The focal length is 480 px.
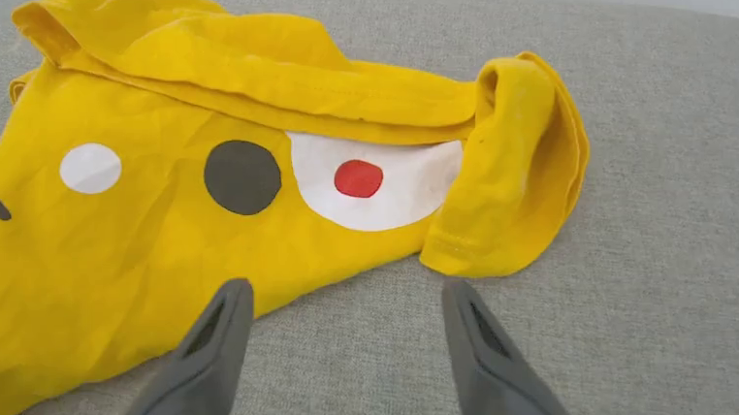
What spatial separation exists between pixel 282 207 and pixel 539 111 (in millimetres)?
103

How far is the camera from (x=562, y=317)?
186 mm

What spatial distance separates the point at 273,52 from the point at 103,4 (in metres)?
0.07

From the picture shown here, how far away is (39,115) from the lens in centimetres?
15.5

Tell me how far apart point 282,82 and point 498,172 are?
0.09 m

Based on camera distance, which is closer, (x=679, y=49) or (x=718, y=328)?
(x=718, y=328)

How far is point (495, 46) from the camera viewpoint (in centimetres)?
29.8

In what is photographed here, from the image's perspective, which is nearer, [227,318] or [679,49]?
[227,318]

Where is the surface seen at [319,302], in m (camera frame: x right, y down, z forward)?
(-0.020, 0.037, 0.182)

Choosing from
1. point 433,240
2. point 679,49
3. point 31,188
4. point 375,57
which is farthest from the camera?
point 679,49

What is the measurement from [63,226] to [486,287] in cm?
15.2

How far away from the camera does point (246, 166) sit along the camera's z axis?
18.1cm

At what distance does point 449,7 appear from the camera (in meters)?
0.33

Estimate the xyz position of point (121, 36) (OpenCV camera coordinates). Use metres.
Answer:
(-0.093, -0.064, 0.177)

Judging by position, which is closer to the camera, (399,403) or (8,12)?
(399,403)

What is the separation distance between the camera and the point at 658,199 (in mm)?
225

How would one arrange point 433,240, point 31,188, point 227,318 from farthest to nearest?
1. point 433,240
2. point 31,188
3. point 227,318

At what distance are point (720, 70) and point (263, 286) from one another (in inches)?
12.11

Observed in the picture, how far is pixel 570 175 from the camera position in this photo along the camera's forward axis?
19.4 cm

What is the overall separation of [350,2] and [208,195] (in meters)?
0.21

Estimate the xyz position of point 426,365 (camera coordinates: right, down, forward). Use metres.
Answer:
(0.020, 0.057, 0.171)

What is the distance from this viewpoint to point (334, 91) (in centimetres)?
19.0

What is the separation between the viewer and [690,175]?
0.780ft
